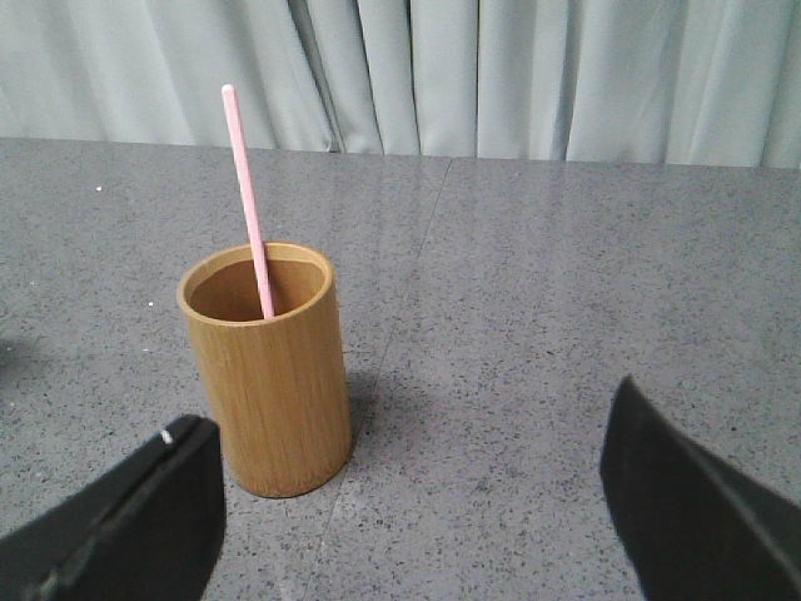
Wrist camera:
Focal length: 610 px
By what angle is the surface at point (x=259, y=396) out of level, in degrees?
90
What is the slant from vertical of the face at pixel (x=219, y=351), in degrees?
0
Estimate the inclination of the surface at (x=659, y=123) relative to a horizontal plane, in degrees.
87
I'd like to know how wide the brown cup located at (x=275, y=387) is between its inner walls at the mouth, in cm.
8
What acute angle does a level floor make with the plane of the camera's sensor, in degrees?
54
